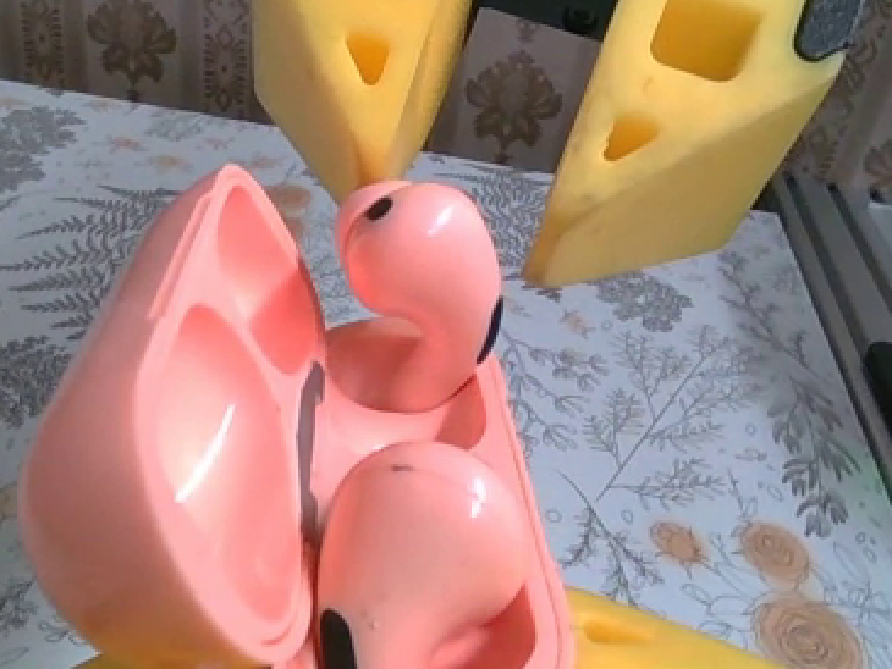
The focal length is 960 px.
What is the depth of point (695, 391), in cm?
45.1
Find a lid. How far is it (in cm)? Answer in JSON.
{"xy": [162, 470], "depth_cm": 5.9}
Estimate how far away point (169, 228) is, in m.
0.076
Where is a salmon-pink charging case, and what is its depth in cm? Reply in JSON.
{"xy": [201, 435], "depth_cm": 6.5}
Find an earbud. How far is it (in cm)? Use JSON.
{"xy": [424, 562], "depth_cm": 7.0}
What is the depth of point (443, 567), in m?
0.070
